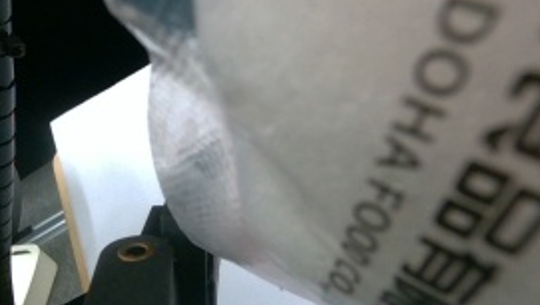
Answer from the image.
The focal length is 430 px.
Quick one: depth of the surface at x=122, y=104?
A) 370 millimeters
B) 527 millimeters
A

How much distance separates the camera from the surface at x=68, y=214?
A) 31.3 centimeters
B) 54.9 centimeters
A

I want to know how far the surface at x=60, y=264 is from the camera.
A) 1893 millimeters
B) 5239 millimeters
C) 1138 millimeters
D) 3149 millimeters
C

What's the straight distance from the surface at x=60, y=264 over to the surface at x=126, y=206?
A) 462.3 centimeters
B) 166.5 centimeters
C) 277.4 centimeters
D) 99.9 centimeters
D

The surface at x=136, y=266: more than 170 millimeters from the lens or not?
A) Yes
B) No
B

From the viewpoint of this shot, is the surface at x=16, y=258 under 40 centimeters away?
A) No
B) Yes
A

